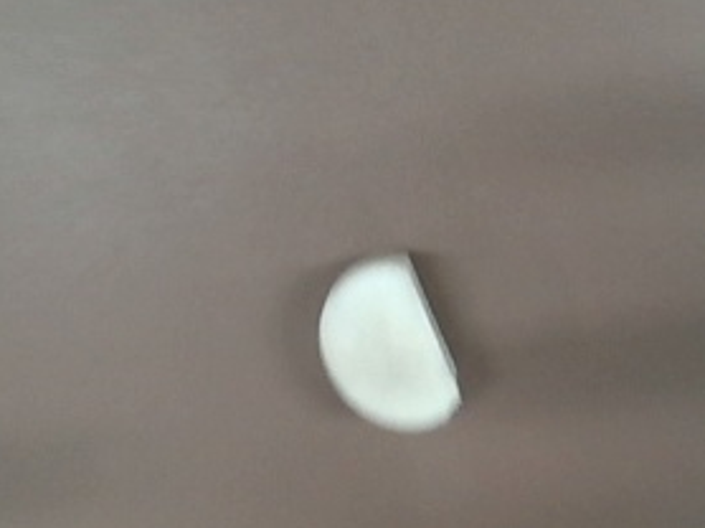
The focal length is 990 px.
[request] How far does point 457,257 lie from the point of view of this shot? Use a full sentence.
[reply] Point 457,257 sits 38.1 centimeters from the camera.
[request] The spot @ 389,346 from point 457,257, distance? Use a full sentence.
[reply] The real-world distance between the spot @ 389,346 and point 457,257 is approximately 4.9 centimeters.
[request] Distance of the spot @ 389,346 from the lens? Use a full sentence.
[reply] The depth of the spot @ 389,346 is 35.7 centimeters.
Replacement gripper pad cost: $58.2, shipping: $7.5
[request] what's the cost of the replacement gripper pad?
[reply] $58.2
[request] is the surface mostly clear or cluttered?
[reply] mostly clear
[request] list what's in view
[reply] a white piece, a brownish-grey surface
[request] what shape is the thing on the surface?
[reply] It's roughly a half circle, with one straight side and one rounded side.
